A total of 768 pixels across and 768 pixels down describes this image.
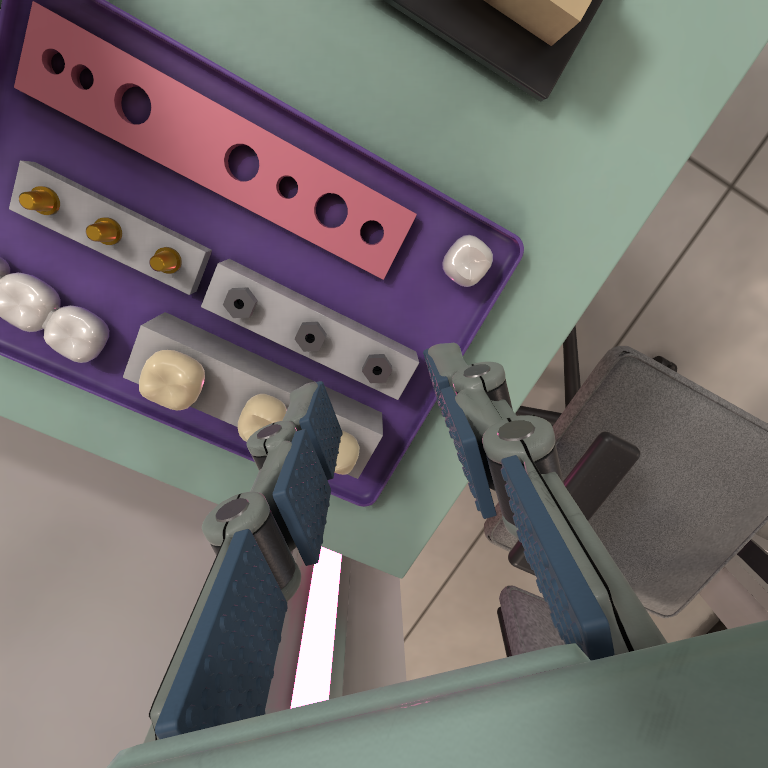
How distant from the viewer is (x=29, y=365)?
35.0cm

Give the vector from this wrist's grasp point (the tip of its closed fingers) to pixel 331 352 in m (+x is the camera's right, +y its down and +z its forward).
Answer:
(-0.036, -0.033, 0.164)

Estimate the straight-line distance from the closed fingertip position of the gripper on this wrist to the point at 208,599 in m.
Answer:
0.090

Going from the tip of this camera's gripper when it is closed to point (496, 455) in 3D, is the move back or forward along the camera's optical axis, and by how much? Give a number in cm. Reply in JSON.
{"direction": "back", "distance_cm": 6.3}

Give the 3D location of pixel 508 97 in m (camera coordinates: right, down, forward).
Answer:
(0.079, -0.181, 0.307)

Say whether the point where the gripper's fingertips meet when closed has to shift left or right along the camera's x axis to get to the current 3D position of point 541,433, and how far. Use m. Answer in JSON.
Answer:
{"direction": "right", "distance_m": 0.035}

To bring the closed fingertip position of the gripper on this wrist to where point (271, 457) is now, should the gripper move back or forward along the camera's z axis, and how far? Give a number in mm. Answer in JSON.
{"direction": "back", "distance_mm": 29}

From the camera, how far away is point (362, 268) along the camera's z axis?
0.331 meters

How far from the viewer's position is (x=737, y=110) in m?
1.070

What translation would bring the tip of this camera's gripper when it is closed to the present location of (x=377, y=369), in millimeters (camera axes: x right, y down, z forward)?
(-4, -22, 173)

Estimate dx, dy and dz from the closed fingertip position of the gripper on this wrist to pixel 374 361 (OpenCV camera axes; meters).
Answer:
(-0.006, -0.027, 0.158)

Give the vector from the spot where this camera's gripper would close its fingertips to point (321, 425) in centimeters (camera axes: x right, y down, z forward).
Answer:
(-2.1, 0.3, -0.1)

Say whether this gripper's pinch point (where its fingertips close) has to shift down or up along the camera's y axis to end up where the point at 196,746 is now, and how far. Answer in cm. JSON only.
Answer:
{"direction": "down", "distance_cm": 2.7}

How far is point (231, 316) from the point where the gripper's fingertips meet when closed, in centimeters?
19.3

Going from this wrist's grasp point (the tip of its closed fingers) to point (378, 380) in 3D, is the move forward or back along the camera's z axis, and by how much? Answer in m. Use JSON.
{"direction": "forward", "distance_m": 0.163}

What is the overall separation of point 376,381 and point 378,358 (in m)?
0.017

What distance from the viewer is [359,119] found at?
12.21 inches

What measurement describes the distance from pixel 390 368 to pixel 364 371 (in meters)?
0.018

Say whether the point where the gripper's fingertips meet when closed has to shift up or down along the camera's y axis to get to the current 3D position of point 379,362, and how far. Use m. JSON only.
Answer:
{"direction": "up", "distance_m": 0.026}

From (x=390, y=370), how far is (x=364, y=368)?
18 millimetres
